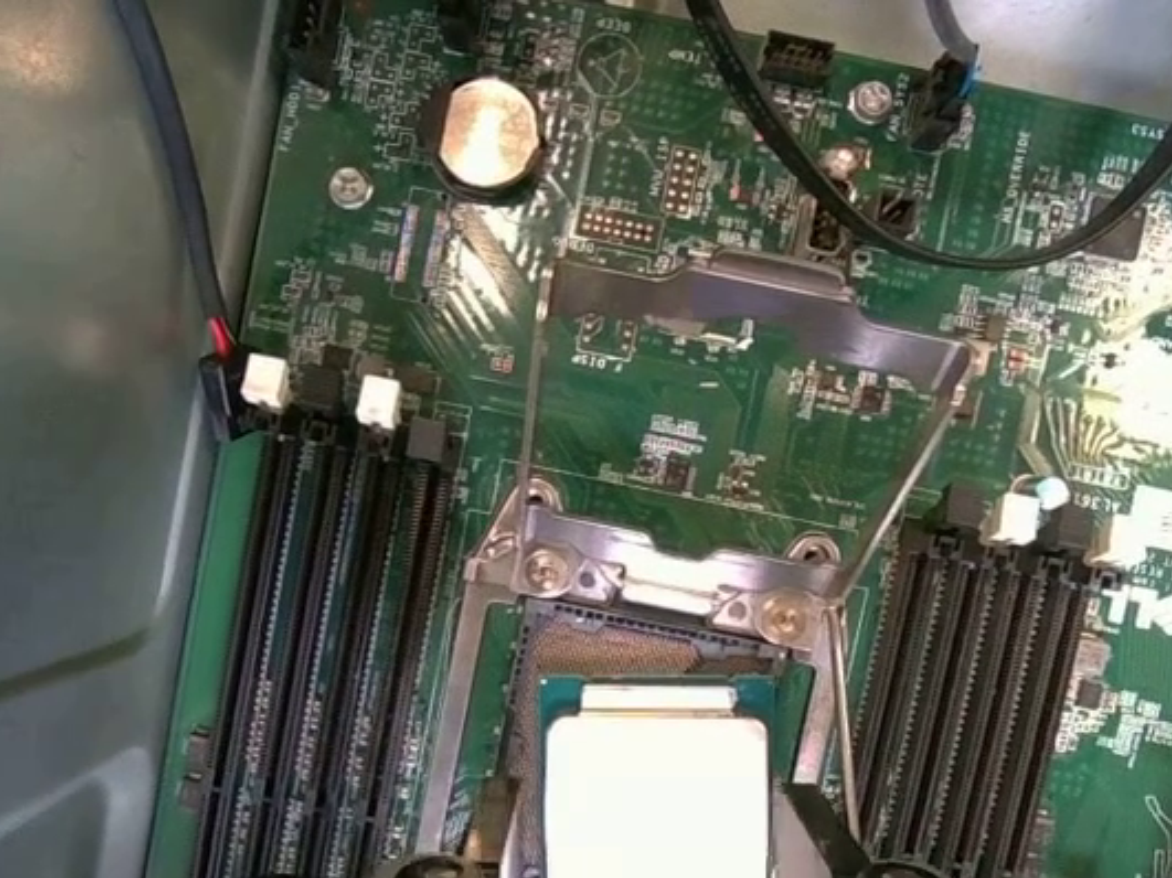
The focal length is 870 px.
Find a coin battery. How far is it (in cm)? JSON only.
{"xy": [486, 131], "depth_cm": 16.1}
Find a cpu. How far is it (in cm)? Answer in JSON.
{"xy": [661, 821], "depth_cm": 15.6}
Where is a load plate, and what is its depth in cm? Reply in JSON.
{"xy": [751, 309], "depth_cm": 11.6}
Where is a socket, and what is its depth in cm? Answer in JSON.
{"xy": [619, 649], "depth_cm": 16.6}
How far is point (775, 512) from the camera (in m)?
0.169
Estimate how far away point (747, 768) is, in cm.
15.5
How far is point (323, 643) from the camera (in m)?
0.169
